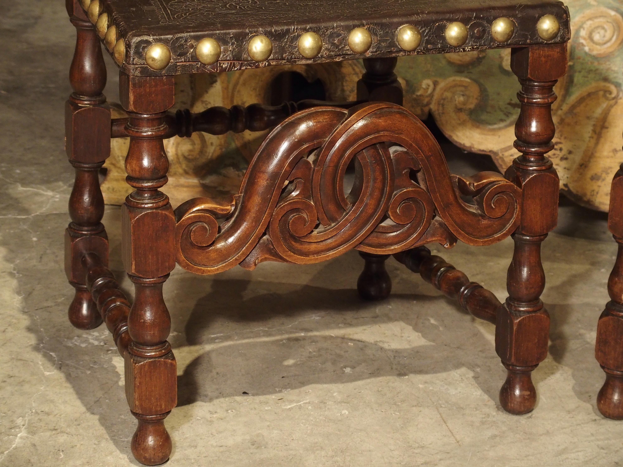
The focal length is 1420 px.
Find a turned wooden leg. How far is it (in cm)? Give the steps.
Position in the image: (532, 226)
Edge pixels: (518, 413), (543, 46)
Size in the image = √((543 - 518)² + (413 - 46)²) = 368 px
Actual size ≈ 43.2 cm
Distance from the camera = focal length · actual size / size in the image = 1420 · 43.2 / 368 = 166.7 cm
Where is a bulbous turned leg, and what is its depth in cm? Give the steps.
Position in the image: (85, 164)
Edge pixels: (79, 7), (85, 328)
Size in the image = √((85 - 79)² + (328 - 7)²) = 321 px
Actual size ≈ 41.8 cm
Distance from the camera = focal length · actual size / size in the image = 1420 · 41.8 / 321 = 184.9 cm
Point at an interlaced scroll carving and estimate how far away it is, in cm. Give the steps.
Position in the image: (332, 217)
Edge pixels: (177, 217), (514, 185)
Size in the image = √((514 - 177)² + (217 - 185)²) = 339 px
Actual size ≈ 37.8 cm
Distance from the camera = focal length · actual size / size in the image = 1420 · 37.8 / 339 = 158.3 cm
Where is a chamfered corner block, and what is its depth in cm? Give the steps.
Position in the image: (151, 383)
Edge pixels: (146, 358), (156, 414)
Size in the image = √((156 - 146)² + (414 - 358)²) = 57 px
Actual size ≈ 6.5 cm
Distance from the camera = focal length · actual size / size in the image = 1420 · 6.5 / 57 = 161.9 cm
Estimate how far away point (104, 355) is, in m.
1.889
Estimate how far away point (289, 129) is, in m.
1.557
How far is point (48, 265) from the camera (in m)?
2.165
